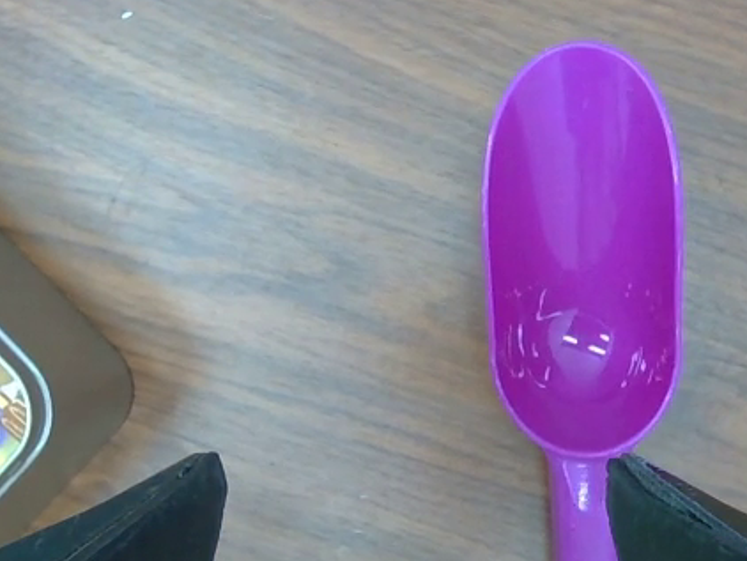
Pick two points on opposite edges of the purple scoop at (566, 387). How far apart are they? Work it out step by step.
Real size: about 5.5 cm
Edge pixels: (498, 389), (675, 385)
Size in the image = sqrt((675 - 498)^2 + (389 - 385)^2) = 177 px
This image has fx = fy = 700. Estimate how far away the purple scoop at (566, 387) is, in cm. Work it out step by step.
Depth = focal length * real size / size in the image = 700 * 5.5 / 177 = 21.8 cm
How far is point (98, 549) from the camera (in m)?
0.093
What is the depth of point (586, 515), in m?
0.232
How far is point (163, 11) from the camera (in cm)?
25.8
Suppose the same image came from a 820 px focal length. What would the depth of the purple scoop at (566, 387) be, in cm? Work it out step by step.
Depth = focal length * real size / size in the image = 820 * 5.5 / 177 = 25.5 cm
